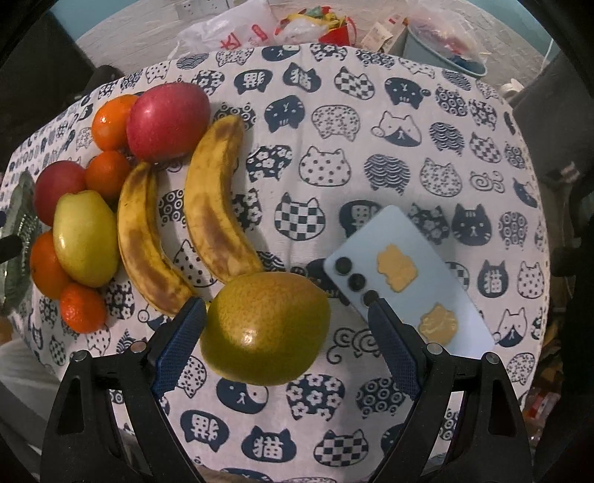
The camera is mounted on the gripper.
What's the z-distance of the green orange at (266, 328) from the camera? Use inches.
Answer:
3.8 inches
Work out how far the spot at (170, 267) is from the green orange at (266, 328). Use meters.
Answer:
0.091 meters
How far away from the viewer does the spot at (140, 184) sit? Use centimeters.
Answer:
15.5 centimeters
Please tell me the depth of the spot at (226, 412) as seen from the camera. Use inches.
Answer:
5.0 inches
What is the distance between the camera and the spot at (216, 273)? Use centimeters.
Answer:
14.3 centimeters
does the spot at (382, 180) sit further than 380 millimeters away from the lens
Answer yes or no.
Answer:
no
